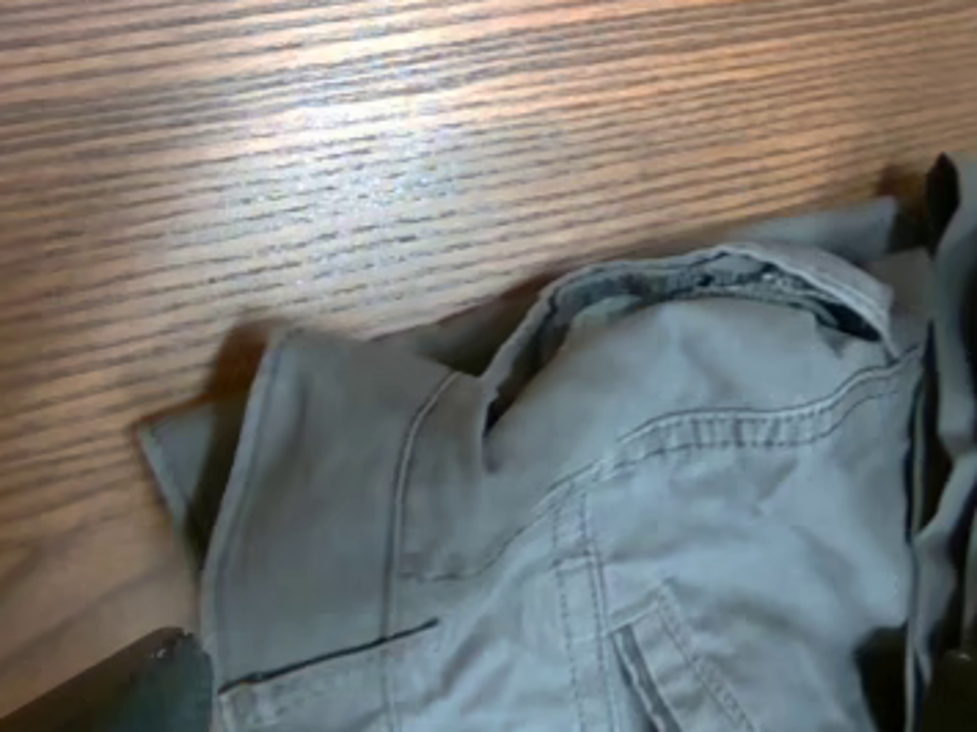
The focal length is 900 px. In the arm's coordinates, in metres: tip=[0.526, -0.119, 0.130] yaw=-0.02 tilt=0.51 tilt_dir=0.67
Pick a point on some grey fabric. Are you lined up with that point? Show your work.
Grey fabric: pixel (609, 507)
Where the gripper would land: (370, 450)
Offset right in the image ≈ 0.061 m
Offset up in the image ≈ -0.023 m
Image right, in the arm's axes = (cos(yaw), sin(yaw)) = (cos(-0.02), sin(-0.02)) = (1.000, -0.020)
Image up, in the arm's axes = (-sin(yaw), cos(yaw)) = (0.020, 1.000)
Move = offset right * image right + offset up * image up = 0.061 * (1.000, -0.020) + (-0.023) * (0.020, 1.000) = (0.061, -0.024) m
Target = tip + move = (0.526, -0.119) + (0.061, -0.024) = (0.587, -0.143) m
Distance to move = sqrt(0.061^2 + (-0.024)^2) = 0.066 m
Lined up (within 0.02 m)? 0.066 >= 0.02, so no
